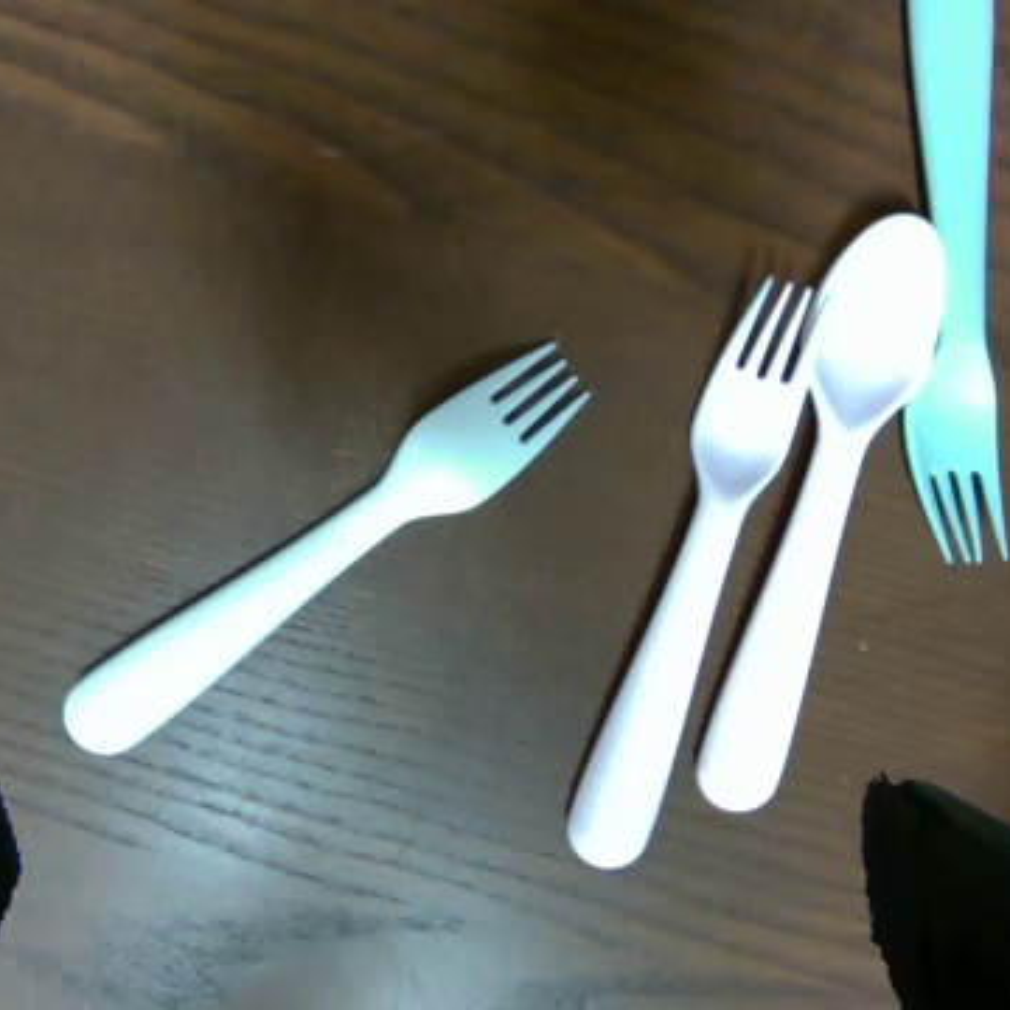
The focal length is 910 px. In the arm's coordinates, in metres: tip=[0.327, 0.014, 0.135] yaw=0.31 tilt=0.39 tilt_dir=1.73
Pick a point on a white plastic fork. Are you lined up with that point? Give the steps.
White plastic fork: at (486, 433)
Spot straight below the gripper: (386, 596)
Gap right in the picture: about 0.024 m
Gap up in the picture: about 0.043 m
Picture right, in the arm's axes = (cos(yaw), sin(yaw)) = (cos(0.31), sin(0.31)) = (0.952, 0.305)
Picture up, in the arm's axes = (-sin(yaw), cos(yaw)) = (-0.305, 0.952)
Move = gap right * picture right + gap up * picture up = 0.024 * (0.952, 0.305) + 0.043 * (-0.305, 0.952) = (0.010, 0.048) m
Goal = tip + move = (0.327, 0.014) + (0.010, 0.048) = (0.337, 0.062) m
Length of the move = sqrt(0.010^2 + 0.048^2) = 0.049 m
Lined up (within 0.02 m)? 0.049 >= 0.02, so no
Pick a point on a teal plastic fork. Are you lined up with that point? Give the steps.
Teal plastic fork: at (955, 416)
Spot straight below the gripper: (386, 596)
Gap right in the picture: about 0.149 m
Gap up in the picture: about 0.050 m
Picture right, in the arm's axes = (cos(yaw), sin(yaw)) = (cos(0.31), sin(0.31)) = (0.952, 0.305)
Picture up, in the arm's axes = (-sin(yaw), cos(yaw)) = (-0.305, 0.952)
Move = gap right * picture right + gap up * picture up = 0.149 * (0.952, 0.305) + 0.050 * (-0.305, 0.952) = (0.127, 0.093) m
Goal = tip + move = (0.327, 0.014) + (0.127, 0.093) = (0.454, 0.107) m
Length of the move = sqrt(0.127^2 + 0.093^2) = 0.157 m
Lined up (within 0.02 m)? 0.157 >= 0.02, so no
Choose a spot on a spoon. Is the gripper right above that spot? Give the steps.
Spoon: at (879, 298)
Spot straight below the gripper: (386, 596)
Gap right in the picture: about 0.125 m
Gap up in the picture: about 0.079 m
Picture right, in the arm's axes = (cos(yaw), sin(yaw)) = (cos(0.31), sin(0.31)) = (0.952, 0.305)
Picture up, in the arm's axes = (-sin(yaw), cos(yaw)) = (-0.305, 0.952)
Move = gap right * picture right + gap up * picture up = 0.125 * (0.952, 0.305) + 0.079 * (-0.305, 0.952) = (0.095, 0.113) m
Goal = tip + move = (0.327, 0.014) + (0.095, 0.113) = (0.422, 0.127) m
Length of the move = sqrt(0.095^2 + 0.113^2) = 0.148 m
Lined up (within 0.02 m)? 0.148 >= 0.02, so no
